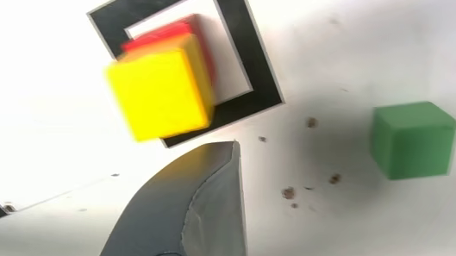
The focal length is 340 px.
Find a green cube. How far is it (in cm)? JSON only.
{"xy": [414, 134], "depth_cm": 21.1}
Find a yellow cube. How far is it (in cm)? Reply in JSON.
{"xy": [159, 81], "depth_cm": 15.5}
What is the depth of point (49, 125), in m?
0.259
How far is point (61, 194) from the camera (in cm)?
29.3
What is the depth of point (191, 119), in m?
0.164
